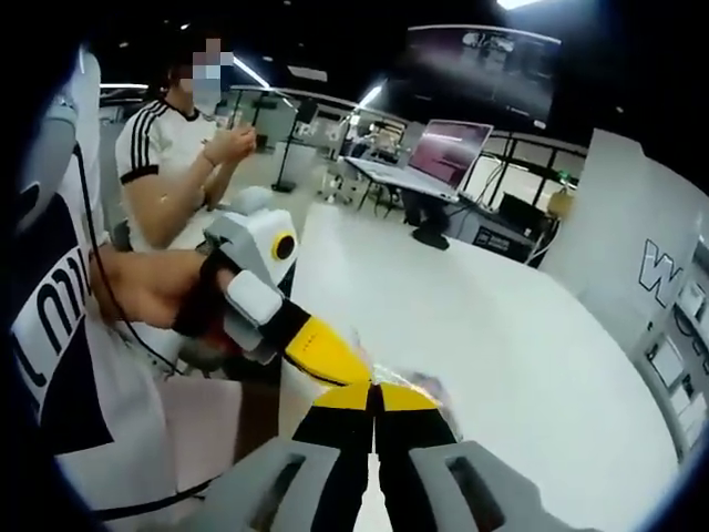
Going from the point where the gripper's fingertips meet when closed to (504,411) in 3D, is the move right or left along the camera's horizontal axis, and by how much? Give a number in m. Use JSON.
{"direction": "right", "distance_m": 0.139}

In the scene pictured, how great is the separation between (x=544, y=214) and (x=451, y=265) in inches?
97.15

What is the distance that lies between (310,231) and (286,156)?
333.1 centimetres

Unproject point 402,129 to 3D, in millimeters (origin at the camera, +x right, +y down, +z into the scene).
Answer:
(753, -3259, 4409)

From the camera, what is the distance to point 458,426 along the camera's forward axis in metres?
0.17

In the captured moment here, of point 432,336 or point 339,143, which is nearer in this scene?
point 432,336

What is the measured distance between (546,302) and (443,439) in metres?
0.71

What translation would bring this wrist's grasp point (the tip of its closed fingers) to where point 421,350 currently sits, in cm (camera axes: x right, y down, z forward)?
(4.8, 2.8, 12.3)

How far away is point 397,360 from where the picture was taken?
8.99 inches

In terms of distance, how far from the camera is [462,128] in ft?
1.87

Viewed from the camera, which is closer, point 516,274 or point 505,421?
point 505,421

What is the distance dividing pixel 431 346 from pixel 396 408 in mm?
194

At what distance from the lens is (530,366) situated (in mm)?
277

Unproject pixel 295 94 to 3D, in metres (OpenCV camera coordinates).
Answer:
(-1.612, -4.004, 3.823)

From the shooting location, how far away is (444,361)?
0.806 ft

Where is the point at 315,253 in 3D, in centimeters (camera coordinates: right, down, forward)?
(-8.4, -3.7, 36.3)

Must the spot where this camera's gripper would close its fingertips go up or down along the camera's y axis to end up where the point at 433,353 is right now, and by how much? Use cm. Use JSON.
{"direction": "down", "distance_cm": 3.2}

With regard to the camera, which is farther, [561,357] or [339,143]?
[339,143]

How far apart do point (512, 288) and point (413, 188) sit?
36.4cm

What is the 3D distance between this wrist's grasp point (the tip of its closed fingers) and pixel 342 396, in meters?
0.04

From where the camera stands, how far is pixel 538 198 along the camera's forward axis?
2.86 meters

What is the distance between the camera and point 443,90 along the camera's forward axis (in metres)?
0.54

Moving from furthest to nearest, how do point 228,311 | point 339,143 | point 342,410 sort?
point 339,143 > point 228,311 > point 342,410

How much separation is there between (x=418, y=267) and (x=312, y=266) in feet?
0.68

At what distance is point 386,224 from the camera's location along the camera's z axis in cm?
61.5

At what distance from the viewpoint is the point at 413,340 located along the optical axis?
0.861ft

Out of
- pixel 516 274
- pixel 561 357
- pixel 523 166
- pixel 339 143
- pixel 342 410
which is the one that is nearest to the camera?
pixel 342 410
